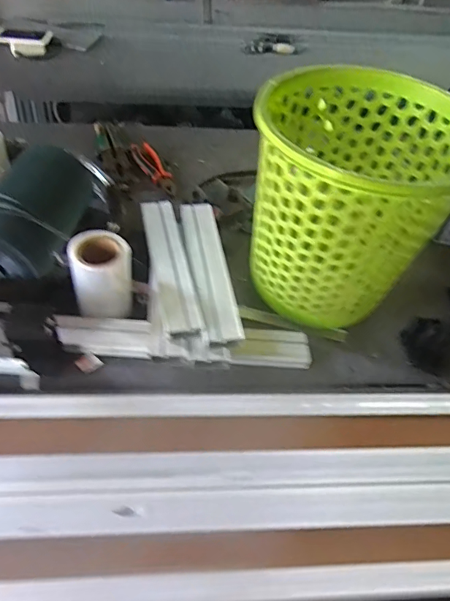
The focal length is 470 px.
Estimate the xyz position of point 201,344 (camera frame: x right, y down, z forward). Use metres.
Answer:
(-0.028, 0.053, 0.552)

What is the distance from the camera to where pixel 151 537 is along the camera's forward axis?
0.421m

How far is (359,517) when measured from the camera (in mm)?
463

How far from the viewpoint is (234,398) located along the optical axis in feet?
1.756

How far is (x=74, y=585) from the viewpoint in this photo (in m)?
0.381

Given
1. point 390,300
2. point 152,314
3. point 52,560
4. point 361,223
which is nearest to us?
point 52,560

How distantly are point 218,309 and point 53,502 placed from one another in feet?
0.939

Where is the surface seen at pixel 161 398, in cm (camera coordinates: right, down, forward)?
(-7.1, 11.1, 51.4)

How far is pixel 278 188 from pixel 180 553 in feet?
1.262

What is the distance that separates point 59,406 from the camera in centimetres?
48.7

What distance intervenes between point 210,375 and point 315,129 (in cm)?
35.5

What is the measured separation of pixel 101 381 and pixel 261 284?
24.6 centimetres

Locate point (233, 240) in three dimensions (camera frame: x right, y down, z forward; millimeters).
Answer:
(12, -93, 774)

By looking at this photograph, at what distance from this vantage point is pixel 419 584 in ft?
1.415

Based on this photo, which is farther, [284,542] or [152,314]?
[152,314]

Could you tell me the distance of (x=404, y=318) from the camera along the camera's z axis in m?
0.677

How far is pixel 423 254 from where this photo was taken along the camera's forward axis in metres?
0.800

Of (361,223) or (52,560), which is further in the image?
(361,223)

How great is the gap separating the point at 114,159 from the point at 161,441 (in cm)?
55.4

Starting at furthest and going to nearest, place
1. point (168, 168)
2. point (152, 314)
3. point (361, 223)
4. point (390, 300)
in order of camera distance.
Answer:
point (168, 168)
point (390, 300)
point (152, 314)
point (361, 223)

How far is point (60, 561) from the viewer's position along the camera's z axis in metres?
0.390

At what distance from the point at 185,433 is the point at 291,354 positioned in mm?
170
